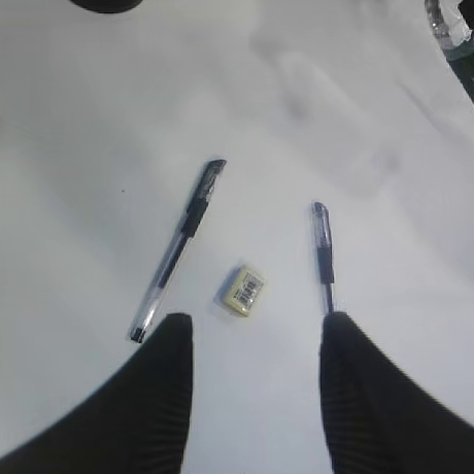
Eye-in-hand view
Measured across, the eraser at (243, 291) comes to 0.025 meters.
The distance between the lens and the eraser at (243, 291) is 0.371 meters.
